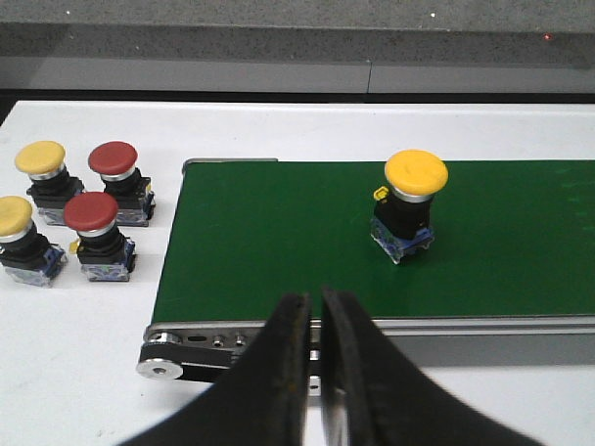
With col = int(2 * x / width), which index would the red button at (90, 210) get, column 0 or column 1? column 0
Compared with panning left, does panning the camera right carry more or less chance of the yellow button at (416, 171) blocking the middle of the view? more
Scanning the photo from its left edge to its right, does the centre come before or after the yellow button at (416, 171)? before
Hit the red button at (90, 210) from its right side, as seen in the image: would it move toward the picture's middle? no
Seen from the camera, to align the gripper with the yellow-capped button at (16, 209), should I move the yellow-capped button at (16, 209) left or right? right
